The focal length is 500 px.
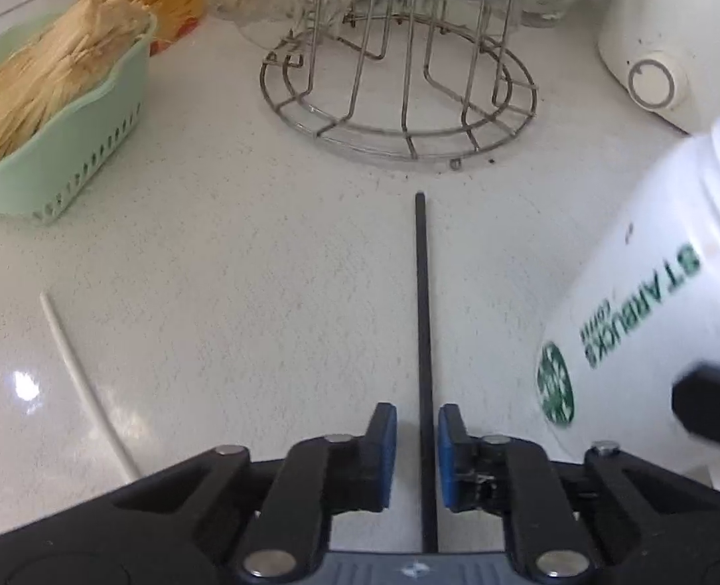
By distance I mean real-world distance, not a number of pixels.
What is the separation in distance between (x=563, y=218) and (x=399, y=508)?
0.163 metres

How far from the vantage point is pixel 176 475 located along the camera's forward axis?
0.275 ft

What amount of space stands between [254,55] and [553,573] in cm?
33.7

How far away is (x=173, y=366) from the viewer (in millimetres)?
187

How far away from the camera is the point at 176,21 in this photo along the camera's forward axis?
31.7 centimetres

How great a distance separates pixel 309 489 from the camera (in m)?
0.080

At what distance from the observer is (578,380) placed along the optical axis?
0.475 ft

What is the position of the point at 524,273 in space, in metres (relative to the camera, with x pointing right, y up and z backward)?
(0.074, 0.009, -0.216)

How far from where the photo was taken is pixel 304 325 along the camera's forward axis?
199 mm

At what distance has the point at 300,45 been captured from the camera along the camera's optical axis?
307 millimetres

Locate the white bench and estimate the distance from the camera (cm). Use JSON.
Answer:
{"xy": [219, 282], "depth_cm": 20.9}

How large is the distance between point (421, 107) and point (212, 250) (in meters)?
0.147

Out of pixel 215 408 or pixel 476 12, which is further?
pixel 476 12

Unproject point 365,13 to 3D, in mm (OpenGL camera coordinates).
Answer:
(-1, 196, -311)

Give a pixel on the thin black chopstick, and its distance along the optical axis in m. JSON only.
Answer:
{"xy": [422, 322], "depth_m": 0.200}

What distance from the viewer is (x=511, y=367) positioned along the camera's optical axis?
0.628 feet

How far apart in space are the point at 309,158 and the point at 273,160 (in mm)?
19

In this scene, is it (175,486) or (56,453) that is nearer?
(175,486)

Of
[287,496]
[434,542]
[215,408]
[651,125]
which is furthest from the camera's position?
[651,125]
